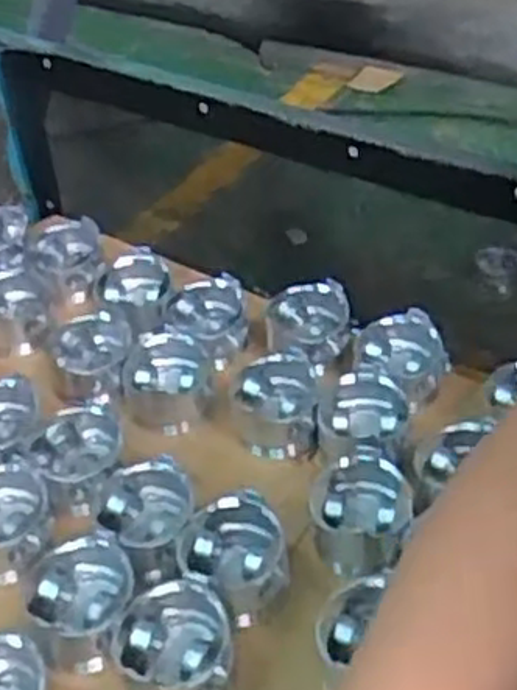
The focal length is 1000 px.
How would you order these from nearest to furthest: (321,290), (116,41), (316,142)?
(316,142)
(321,290)
(116,41)

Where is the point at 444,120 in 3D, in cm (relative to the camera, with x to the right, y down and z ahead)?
(38.2, -46.0, 199.8)

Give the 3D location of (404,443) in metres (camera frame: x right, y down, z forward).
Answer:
(0.109, 0.072, 0.756)

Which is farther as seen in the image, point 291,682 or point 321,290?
point 321,290

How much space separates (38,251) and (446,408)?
1.353 ft

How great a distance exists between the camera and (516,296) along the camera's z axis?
5.254 feet

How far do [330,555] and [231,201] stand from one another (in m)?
1.100

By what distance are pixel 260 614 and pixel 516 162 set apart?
1.434 metres

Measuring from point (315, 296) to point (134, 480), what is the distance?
23.8 cm

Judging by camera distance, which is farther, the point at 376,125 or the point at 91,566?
the point at 376,125

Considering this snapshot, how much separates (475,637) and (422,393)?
41.8 centimetres

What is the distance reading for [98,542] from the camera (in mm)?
697

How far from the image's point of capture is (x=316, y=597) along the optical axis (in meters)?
0.694

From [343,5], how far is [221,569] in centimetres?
194.3

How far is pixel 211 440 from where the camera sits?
32.51 inches

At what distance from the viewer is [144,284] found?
0.926 meters

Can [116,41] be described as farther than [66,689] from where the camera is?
Yes

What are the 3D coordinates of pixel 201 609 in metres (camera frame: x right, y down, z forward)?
(-0.036, 0.170, 0.674)

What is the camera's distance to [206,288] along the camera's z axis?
886 mm

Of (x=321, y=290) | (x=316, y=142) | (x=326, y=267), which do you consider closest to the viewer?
(x=316, y=142)

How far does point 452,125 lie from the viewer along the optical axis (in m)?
1.986

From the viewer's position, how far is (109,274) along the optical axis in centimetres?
91.9

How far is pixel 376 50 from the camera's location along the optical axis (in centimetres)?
226.6
